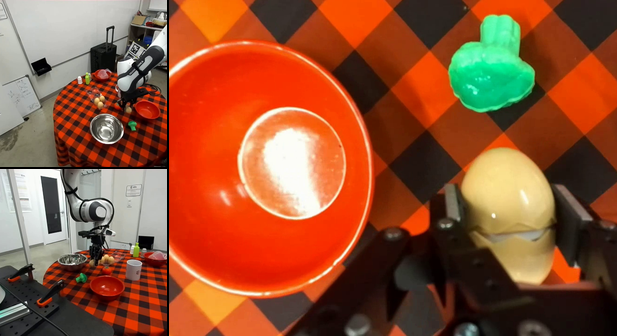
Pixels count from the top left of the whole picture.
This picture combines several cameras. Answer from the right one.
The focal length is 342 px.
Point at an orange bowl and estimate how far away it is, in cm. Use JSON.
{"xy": [191, 163], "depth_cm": 24.7}
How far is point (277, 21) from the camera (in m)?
0.26
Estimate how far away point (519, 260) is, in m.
0.14
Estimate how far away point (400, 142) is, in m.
0.26
